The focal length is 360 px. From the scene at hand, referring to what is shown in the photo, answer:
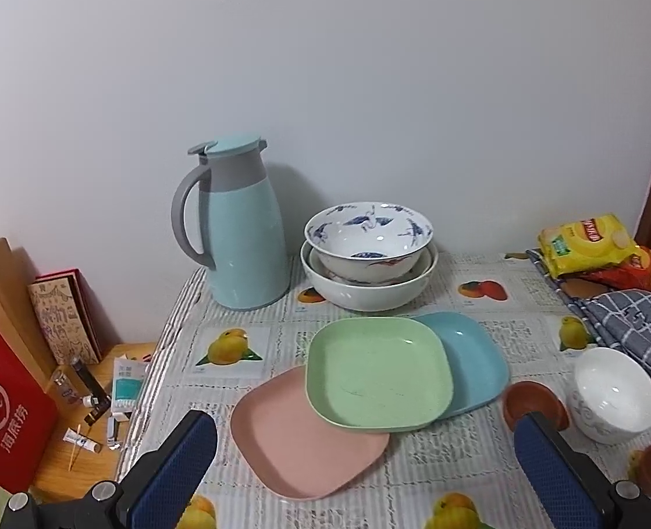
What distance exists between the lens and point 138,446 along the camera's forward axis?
0.33 meters

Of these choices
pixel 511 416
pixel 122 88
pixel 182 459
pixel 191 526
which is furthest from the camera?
pixel 122 88

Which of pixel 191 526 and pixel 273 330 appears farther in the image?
pixel 273 330

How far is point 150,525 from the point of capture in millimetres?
62

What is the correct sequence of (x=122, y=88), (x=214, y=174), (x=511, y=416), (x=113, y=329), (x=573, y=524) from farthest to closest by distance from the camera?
(x=113, y=329), (x=122, y=88), (x=214, y=174), (x=511, y=416), (x=573, y=524)

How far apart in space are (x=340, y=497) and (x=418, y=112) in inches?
20.98

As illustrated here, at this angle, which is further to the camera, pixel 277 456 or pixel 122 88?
pixel 122 88

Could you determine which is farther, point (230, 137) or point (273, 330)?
point (273, 330)

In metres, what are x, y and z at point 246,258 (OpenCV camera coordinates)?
(-0.107, -0.009, 0.484)

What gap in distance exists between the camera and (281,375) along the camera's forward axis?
0.38 meters

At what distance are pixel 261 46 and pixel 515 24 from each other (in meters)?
0.40

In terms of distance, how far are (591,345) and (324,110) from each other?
0.54 meters

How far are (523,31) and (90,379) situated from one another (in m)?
0.98

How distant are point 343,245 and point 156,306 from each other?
16.44 inches

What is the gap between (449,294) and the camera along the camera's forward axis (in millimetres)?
520

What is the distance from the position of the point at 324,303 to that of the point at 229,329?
14.3 cm

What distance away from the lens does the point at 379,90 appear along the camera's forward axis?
503 millimetres

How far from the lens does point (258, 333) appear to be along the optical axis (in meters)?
0.47

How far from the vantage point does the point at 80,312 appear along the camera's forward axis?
2.089ft

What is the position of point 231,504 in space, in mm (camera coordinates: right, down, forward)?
(-97, 221, 276)

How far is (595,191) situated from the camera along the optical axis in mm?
573

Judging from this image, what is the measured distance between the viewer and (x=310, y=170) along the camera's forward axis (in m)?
0.57

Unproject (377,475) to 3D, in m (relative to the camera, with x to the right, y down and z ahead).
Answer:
(0.046, 0.199, 0.296)
